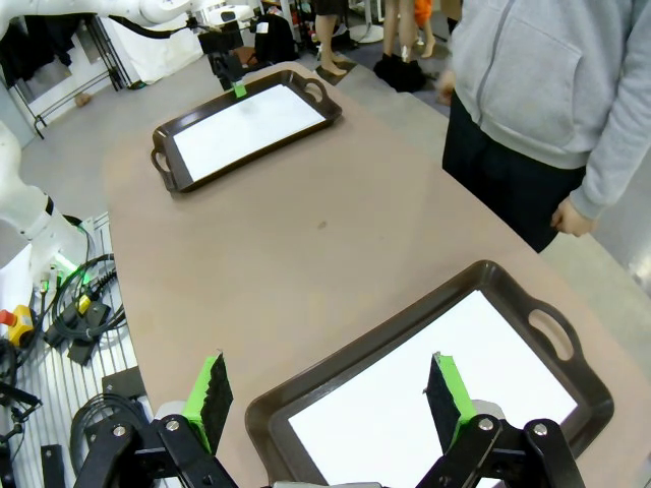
ok so the point at (424, 267) and the point at (592, 249), which one is further away from the camera in this shot
=> It would be the point at (592, 249).
Which object lies further away from the lens, the point at (151, 42) or the point at (574, 449)?
=> It's the point at (151, 42).
Along the viewing direction, how far away is the point at (435, 448)?
=> Roughly 368 millimetres from the viewpoint.
distance camera the point at (228, 103)
=> It's 843 millimetres away.
What's the distance from my viewpoint to the point at (181, 176)?
=> Depth: 711 millimetres.
Kindly provide the distance between the point at (228, 103) and the point at (574, 449).
=> 968 millimetres or so.
